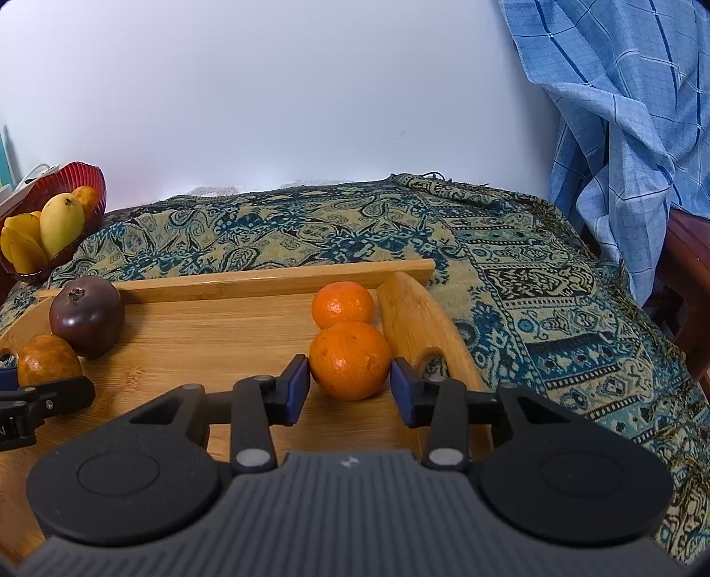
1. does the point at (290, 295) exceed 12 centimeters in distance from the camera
Yes
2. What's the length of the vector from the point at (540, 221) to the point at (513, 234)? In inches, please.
About 2.6 inches.
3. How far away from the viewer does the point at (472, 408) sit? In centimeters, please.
It's 8.6 centimeters away.
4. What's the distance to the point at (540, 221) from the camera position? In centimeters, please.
Approximately 36.0 centimeters.
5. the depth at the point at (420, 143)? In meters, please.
Somewhere near 0.516 meters.
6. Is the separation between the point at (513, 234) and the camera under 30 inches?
Yes
